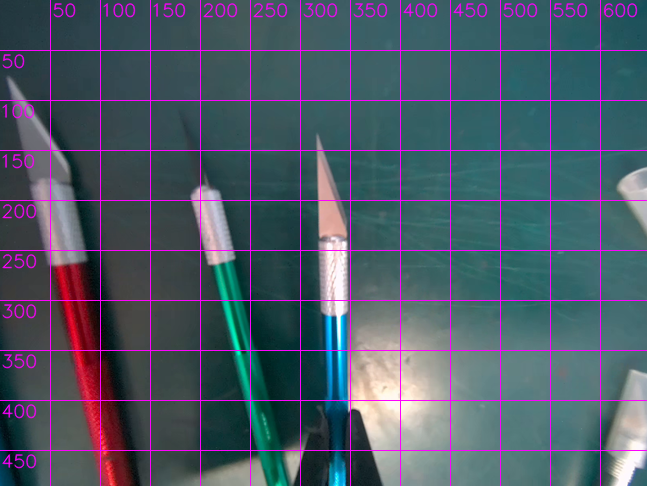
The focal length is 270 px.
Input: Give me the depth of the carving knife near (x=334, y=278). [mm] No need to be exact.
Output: Roughly 87 mm from the viewpoint.
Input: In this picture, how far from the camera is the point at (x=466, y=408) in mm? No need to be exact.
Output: Roughly 106 mm from the viewpoint.
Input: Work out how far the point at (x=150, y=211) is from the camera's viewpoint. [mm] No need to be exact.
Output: Depth: 83 mm.
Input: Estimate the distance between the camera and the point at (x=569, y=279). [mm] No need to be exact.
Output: The depth is 109 mm.
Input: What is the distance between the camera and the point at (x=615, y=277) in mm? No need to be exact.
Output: Roughly 113 mm from the viewpoint.
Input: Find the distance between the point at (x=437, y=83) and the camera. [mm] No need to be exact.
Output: It's roughly 94 mm from the lens.
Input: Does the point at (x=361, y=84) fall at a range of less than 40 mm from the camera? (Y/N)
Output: N
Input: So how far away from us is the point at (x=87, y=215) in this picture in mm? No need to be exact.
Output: Roughly 80 mm.
